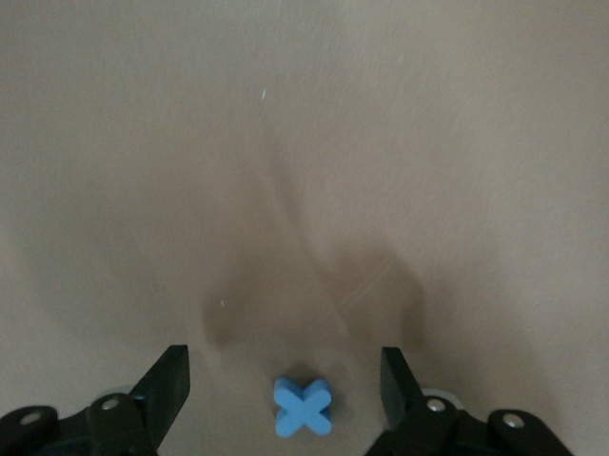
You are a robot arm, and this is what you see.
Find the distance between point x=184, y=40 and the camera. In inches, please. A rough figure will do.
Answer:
5 inches
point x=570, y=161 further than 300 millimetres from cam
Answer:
no
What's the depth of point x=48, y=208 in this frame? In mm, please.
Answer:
143 millimetres
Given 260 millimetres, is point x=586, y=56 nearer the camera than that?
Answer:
yes
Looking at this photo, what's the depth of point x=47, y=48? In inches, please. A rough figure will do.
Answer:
5 inches
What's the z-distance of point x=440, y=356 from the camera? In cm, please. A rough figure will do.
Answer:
15 centimetres
